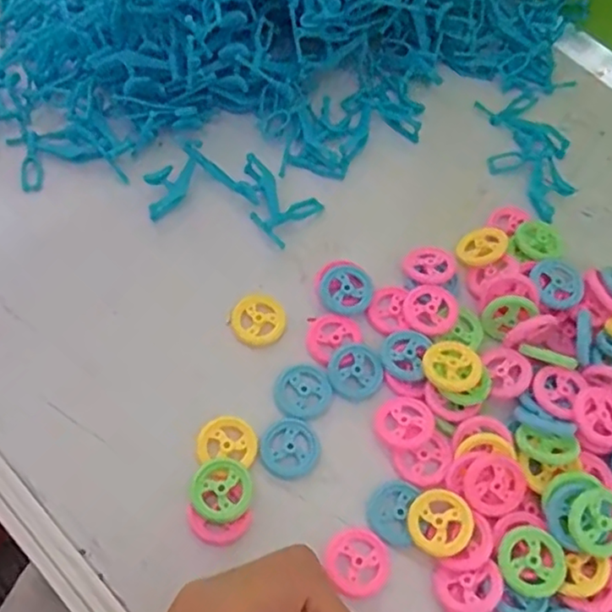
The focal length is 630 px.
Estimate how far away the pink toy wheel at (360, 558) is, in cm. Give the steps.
Opposite edges: (356, 527), (356, 598)
Real size ≈ 3.3 cm
Apparent size = 598 − 527 = 71 px
Depth = focal length × real size / apparent size = 630 × 3.3 / 71 = 29.3 cm
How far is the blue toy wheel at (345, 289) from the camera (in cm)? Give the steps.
Opposite edges: (317, 289), (374, 289)
Real size ≈ 3.2 cm
Apparent size = 374 − 317 = 57 px
Depth = focal length × real size / apparent size = 630 × 3.2 / 57 = 35.4 cm
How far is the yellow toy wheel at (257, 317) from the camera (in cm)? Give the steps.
Opposite edges: (228, 321), (286, 321)
Real size ≈ 3.2 cm
Apparent size = 286 − 228 = 58 px
Depth = focal length × real size / apparent size = 630 × 3.2 / 58 = 34.8 cm
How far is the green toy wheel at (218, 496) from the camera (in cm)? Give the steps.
Opposite edges: (220, 457), (220, 524)
Real size ≈ 3.2 cm
Apparent size = 524 − 457 = 67 px
Depth = focal length × real size / apparent size = 630 × 3.2 / 67 = 30.1 cm
